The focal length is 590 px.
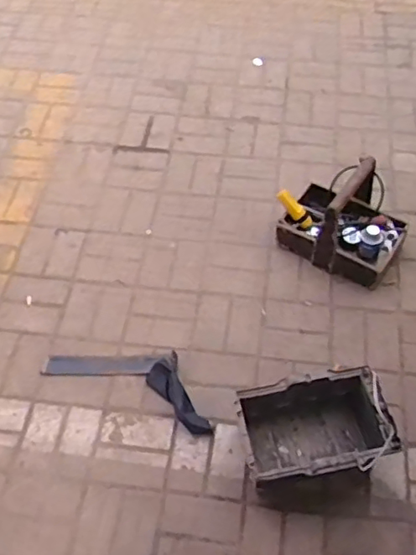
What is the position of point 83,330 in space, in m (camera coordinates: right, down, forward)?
(-0.352, 0.151, 1.664)

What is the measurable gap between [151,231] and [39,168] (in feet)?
1.501

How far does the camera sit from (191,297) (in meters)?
1.725

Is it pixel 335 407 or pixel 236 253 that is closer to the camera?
pixel 335 407

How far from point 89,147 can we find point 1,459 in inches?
42.76

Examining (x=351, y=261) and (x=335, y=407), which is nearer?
(x=335, y=407)

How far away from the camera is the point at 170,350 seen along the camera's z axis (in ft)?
5.222

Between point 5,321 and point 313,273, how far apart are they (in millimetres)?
902

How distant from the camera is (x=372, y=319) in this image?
1661 millimetres

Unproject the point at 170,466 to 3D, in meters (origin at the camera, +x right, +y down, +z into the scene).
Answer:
(-0.093, 0.470, 1.446)

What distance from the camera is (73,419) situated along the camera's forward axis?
151.7 centimetres

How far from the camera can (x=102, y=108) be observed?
2170 millimetres

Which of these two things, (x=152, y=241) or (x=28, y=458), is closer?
(x=28, y=458)

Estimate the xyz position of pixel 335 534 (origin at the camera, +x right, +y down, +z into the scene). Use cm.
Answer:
(29.9, 60.2, 134.9)

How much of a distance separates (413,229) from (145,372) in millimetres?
924

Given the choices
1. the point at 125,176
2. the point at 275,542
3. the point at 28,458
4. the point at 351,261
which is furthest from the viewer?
the point at 125,176

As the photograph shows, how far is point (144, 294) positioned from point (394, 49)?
1410 mm

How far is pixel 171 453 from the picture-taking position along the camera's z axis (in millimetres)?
1464

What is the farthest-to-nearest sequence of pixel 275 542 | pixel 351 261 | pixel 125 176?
pixel 125 176 > pixel 351 261 > pixel 275 542

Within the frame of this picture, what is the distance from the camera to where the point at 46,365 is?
160.6 cm

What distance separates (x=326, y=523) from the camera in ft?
4.470

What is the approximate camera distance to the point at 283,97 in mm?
2179

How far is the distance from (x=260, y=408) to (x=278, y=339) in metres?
0.221
